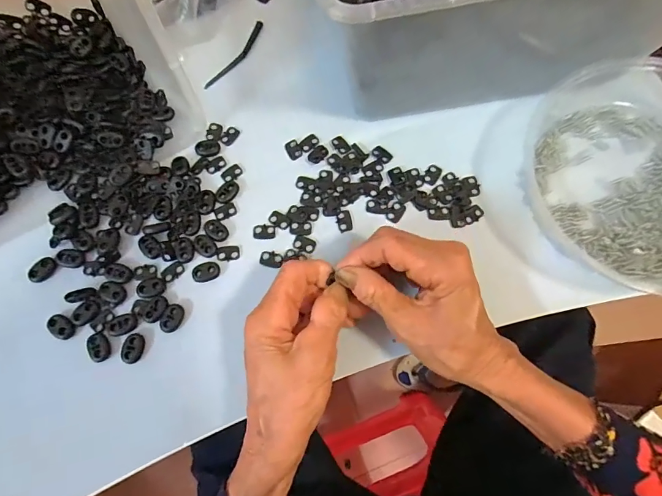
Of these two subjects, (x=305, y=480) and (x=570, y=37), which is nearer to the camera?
(x=570, y=37)

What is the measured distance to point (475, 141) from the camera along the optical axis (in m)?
0.351

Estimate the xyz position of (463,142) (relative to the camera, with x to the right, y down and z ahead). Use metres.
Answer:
(0.116, -0.093, 0.352)

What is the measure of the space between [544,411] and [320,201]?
0.723ft

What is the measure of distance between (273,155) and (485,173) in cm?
18.4

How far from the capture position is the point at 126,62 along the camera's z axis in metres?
0.370

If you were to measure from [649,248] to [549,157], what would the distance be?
4.05 inches

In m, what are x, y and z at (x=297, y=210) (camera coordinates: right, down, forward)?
(-0.028, -0.031, 0.339)

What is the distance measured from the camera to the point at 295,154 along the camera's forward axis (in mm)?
355

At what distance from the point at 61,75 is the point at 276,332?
0.998 feet

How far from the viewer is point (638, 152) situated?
0.340 meters

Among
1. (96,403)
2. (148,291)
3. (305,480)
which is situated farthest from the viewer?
(96,403)

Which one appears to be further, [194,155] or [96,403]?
[96,403]

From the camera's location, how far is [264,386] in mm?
242

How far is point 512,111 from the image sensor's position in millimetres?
347

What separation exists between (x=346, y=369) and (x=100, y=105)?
311 mm

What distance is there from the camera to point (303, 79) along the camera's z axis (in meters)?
0.375

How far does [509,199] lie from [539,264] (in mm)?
58

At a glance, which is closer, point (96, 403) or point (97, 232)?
point (97, 232)

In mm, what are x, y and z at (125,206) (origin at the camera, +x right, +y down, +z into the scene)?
(-172, -35, 337)

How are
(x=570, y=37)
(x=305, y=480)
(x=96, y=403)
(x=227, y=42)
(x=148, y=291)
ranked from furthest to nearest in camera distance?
(x=96, y=403), (x=305, y=480), (x=227, y=42), (x=570, y=37), (x=148, y=291)

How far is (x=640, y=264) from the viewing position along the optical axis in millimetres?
305

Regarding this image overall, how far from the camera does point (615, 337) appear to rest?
4.665ft
